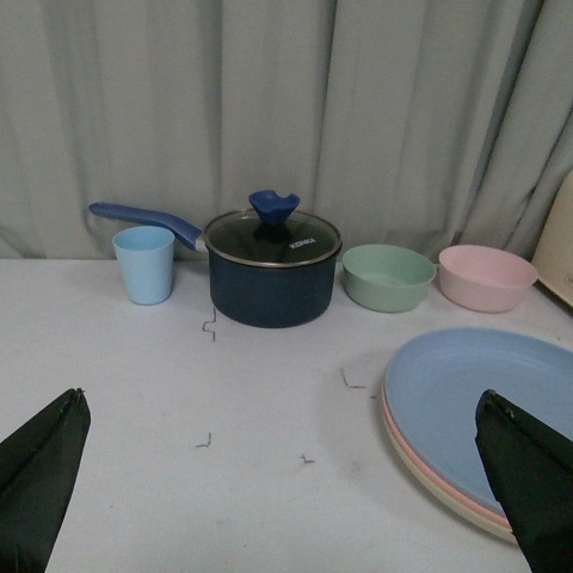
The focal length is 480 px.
axial distance tip to the blue plate at (439, 373)	30.3 cm.
required lateral move for the blue plate at (439, 373)	Right.
